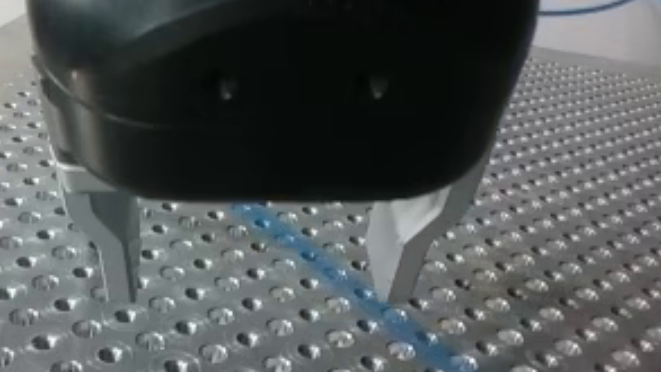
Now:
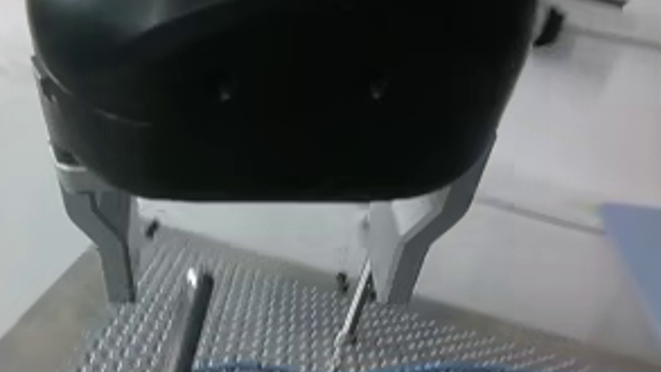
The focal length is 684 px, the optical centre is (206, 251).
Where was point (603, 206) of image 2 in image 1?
out of view
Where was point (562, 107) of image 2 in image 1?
out of view
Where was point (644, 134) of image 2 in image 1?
out of view
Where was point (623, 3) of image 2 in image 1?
out of view
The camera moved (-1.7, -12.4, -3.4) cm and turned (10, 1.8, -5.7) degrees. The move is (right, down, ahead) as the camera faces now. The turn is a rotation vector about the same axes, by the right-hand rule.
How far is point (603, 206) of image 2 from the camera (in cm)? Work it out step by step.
Match in image 1: out of view, so can't triangulate
Depth by eye ~ 121.9 cm
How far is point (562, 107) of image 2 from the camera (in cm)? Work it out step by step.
Match in image 1: out of view, so can't triangulate
Depth by eye ~ 126.3 cm
